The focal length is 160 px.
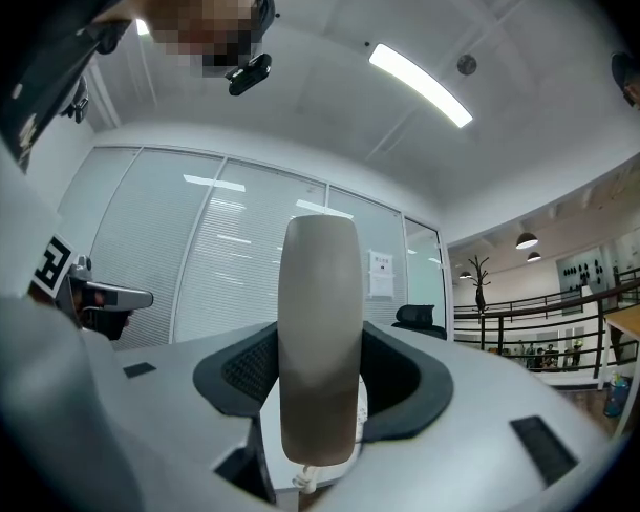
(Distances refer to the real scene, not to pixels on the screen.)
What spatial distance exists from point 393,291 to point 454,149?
8.025 ft

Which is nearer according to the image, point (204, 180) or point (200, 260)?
point (200, 260)

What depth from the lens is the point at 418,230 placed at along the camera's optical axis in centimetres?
200.0

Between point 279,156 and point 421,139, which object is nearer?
point 279,156

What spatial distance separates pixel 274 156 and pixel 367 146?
1416 mm

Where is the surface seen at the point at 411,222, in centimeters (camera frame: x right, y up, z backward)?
(126.1, 44.7, -197.3)

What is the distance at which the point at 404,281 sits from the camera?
5.400ft

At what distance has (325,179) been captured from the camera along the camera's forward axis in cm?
157.5

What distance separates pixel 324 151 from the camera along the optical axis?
1.697 metres

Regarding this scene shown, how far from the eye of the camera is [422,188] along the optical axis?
2.227m

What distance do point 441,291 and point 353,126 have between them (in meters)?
2.690

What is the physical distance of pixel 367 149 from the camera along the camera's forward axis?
197.0cm

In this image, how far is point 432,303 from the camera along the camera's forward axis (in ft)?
5.939

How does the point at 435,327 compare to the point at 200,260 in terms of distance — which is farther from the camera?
the point at 200,260

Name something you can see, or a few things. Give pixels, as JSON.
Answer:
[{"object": "handset", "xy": [319, 339]}]

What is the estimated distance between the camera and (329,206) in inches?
60.51

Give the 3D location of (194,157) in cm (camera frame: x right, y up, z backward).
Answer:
(-124.3, 95.1, -116.9)

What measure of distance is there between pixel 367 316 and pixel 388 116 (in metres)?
2.510
